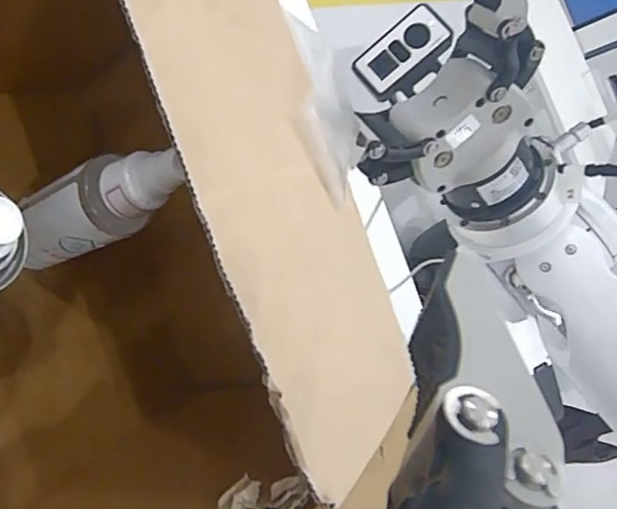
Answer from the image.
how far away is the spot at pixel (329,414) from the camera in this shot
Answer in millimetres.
Around 212 mm.

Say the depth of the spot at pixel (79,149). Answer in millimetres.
Around 327 mm.

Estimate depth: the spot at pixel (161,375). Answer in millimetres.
Around 337 mm.

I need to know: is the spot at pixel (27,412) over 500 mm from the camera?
No.

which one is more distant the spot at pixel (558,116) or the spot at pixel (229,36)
The spot at pixel (558,116).

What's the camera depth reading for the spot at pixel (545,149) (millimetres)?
Around 373 mm.

